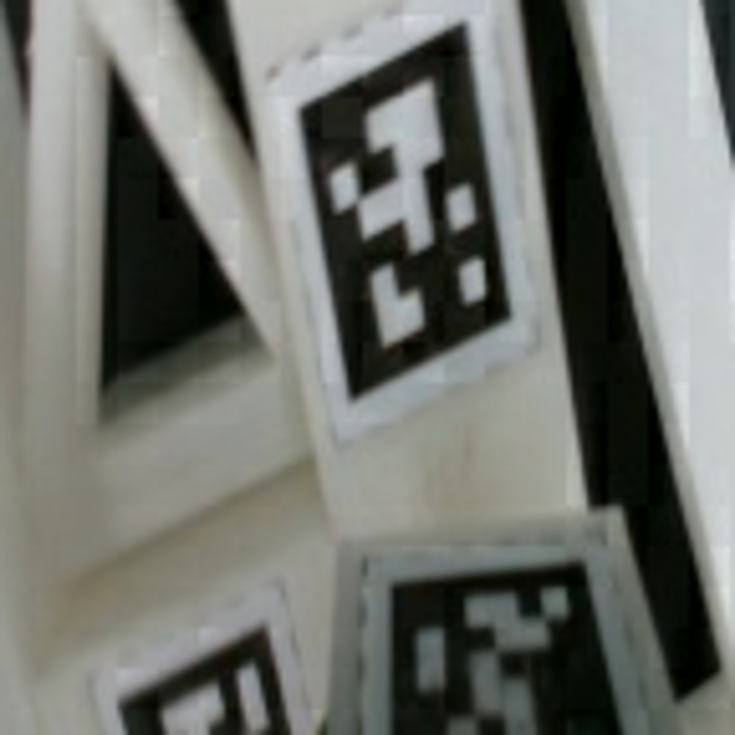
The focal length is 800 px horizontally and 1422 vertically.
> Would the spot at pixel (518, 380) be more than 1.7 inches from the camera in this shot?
yes
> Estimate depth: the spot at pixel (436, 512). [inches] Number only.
3.9
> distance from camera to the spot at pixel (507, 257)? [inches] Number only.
3.7
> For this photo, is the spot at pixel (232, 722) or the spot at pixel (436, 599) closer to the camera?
spot at pixel (436, 599)
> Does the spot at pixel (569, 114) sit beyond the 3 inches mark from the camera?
yes
